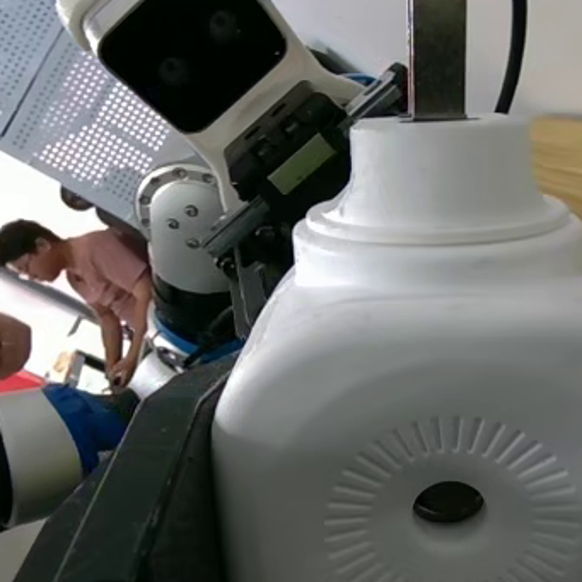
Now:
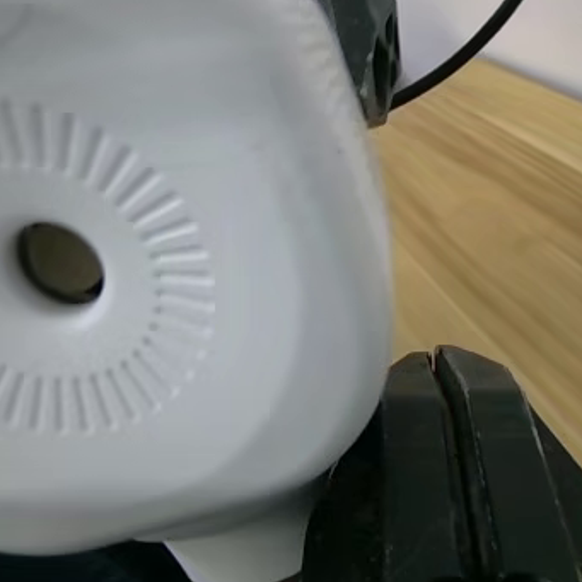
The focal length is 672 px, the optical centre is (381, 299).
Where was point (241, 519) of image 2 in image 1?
on the gripper
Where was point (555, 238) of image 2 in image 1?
out of view
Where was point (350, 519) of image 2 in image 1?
on the gripper
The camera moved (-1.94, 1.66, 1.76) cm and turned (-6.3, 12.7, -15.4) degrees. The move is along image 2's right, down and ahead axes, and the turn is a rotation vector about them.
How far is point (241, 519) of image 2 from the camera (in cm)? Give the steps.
In image 1: it moves with the camera, so can't triangulate
Depth by eye ≈ 6.9 cm
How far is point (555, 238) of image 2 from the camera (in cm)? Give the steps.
In image 1: out of view, so can't triangulate
Depth by eye ≈ 50.5 cm
